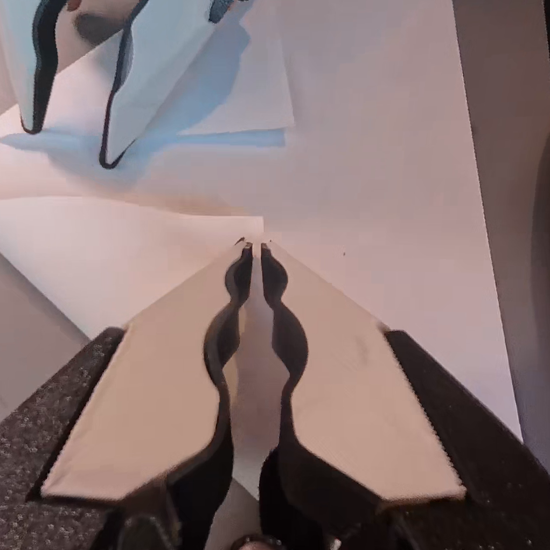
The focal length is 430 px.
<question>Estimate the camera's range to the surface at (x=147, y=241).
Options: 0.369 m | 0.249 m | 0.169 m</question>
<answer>0.169 m</answer>
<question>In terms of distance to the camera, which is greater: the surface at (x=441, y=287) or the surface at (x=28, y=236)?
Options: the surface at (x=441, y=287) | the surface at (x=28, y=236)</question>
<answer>the surface at (x=441, y=287)</answer>
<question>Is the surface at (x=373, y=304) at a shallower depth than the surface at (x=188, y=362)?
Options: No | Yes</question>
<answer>No</answer>
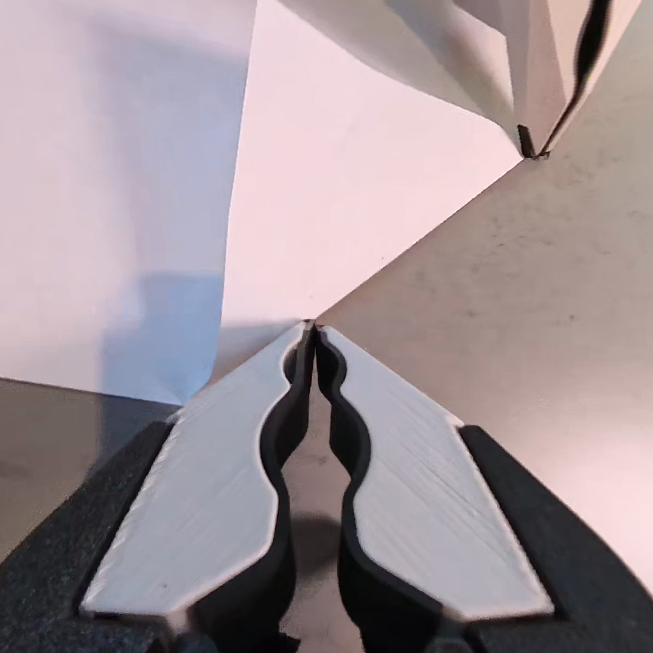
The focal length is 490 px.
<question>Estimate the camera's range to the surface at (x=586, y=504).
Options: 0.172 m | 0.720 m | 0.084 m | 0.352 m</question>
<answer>0.172 m</answer>
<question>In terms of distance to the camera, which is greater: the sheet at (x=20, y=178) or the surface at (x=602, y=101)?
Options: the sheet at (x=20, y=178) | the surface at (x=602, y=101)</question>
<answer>the surface at (x=602, y=101)</answer>
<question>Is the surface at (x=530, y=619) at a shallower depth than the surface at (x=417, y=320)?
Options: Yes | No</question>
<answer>Yes</answer>
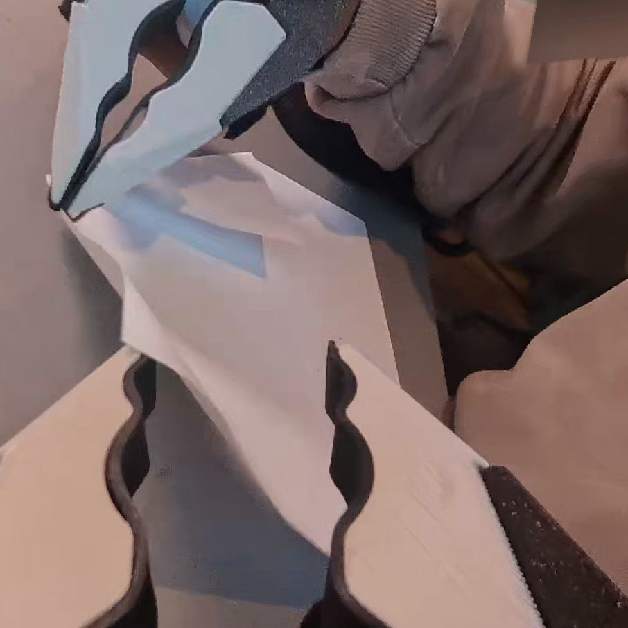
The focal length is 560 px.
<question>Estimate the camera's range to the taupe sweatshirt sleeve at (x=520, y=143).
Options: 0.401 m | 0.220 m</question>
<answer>0.401 m</answer>
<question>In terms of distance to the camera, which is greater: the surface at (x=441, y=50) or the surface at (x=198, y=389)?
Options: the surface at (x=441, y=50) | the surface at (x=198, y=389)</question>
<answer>the surface at (x=441, y=50)</answer>
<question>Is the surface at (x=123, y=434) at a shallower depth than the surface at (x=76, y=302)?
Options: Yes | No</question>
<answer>Yes</answer>
